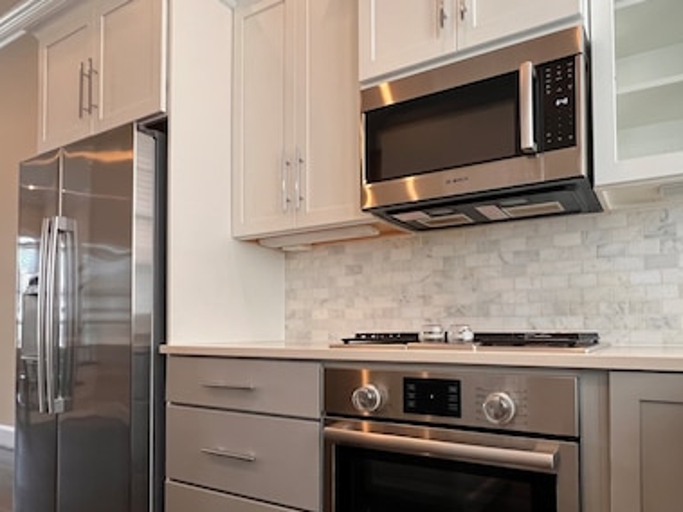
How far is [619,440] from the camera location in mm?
1019

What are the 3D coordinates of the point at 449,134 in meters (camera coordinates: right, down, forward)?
(0.36, -0.38, 1.63)

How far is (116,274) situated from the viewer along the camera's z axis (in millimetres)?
2144

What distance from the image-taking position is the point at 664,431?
3.17 feet

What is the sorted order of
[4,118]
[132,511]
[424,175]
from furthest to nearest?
[4,118], [132,511], [424,175]

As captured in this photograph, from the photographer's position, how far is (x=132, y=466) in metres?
2.01

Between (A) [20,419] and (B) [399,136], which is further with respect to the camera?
(A) [20,419]

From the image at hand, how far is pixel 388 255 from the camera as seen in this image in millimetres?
2175

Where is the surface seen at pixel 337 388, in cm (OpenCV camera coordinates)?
(0, 41, 153)

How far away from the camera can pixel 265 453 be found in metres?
1.69

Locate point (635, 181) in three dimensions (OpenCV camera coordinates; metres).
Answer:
(0.82, -0.21, 1.32)

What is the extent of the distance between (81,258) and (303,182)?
97 cm

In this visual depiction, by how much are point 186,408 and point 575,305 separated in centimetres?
149

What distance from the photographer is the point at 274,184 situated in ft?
7.33

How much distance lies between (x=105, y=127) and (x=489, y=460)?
208cm

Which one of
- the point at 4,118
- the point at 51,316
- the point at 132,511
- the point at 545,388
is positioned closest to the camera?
the point at 545,388

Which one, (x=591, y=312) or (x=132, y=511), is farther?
(x=132, y=511)

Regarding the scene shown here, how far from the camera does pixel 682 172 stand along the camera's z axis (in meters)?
1.25

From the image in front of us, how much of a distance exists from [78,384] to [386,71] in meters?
1.73

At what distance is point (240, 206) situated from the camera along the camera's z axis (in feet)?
7.74

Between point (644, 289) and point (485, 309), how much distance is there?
1.86ft

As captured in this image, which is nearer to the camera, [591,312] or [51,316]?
[591,312]

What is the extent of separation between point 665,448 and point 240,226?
6.10ft
